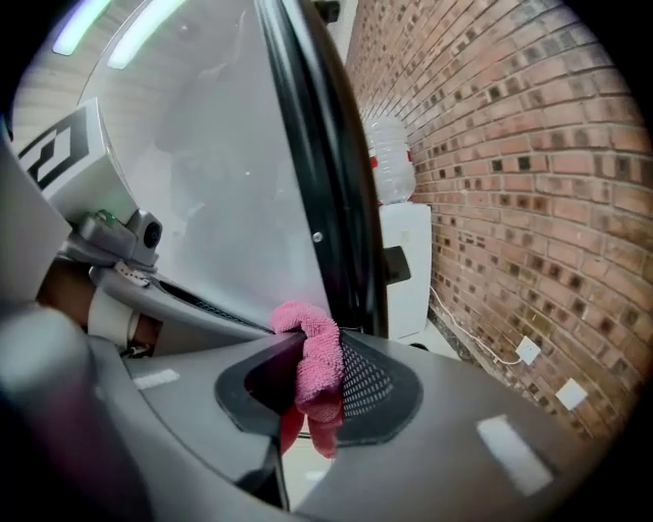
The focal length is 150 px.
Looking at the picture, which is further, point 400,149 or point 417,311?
point 417,311

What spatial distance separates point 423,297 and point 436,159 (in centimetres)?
89.0

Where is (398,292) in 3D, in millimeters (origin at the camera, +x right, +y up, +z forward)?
(510, -244, 980)

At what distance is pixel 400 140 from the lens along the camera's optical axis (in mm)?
591

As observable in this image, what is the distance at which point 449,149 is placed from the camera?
0.50 meters

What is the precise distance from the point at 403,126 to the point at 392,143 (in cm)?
12.5

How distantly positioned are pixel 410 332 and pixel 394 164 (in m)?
1.27

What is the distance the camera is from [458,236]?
658 mm

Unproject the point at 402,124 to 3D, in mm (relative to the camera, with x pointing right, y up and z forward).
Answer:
(387, 641, 572)

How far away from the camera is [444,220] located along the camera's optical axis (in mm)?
726

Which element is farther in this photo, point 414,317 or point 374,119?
point 414,317

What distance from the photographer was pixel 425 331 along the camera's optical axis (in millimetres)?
1094

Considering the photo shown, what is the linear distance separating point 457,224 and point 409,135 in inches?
23.52

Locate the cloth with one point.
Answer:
[311,359]

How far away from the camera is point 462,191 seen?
20.97 inches

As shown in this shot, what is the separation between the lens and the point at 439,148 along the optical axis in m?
0.56

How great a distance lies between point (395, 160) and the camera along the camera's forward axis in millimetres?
629
